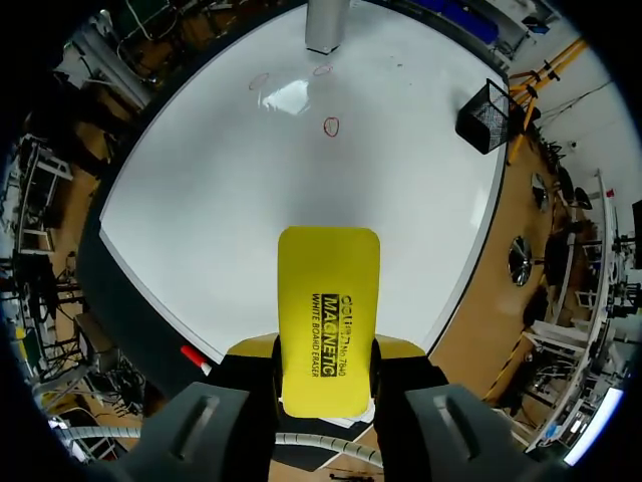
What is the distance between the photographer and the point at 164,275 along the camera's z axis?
0.229 m

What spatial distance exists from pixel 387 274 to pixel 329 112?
229 millimetres

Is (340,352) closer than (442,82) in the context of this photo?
Yes

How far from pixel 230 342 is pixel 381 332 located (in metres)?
0.192

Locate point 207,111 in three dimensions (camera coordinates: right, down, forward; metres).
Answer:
(-0.188, -0.211, 0.245)

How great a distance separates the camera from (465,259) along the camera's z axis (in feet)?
0.823

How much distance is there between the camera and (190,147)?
0.241 m

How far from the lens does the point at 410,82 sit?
0.868 feet

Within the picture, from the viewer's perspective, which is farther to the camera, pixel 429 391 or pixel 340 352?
pixel 340 352

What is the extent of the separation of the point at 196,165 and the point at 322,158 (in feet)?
0.583

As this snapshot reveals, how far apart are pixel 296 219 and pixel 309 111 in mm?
156

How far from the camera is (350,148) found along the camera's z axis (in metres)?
0.251

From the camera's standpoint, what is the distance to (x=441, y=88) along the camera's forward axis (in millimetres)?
268

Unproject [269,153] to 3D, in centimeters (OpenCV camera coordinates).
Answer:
(-7.3, -11.8, 24.6)

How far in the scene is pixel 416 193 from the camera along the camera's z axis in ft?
0.826

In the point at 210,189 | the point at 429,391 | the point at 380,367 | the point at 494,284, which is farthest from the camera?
the point at 494,284

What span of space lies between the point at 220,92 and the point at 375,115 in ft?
0.834

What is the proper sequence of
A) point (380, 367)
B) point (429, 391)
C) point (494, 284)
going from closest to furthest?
point (429, 391) → point (380, 367) → point (494, 284)

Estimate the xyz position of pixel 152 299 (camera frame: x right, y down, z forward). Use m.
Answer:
(-0.254, 0.079, 0.225)

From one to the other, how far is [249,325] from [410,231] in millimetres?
230

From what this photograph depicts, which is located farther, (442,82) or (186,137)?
(442,82)

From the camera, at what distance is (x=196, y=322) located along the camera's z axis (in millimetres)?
229

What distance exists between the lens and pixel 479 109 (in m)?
0.198
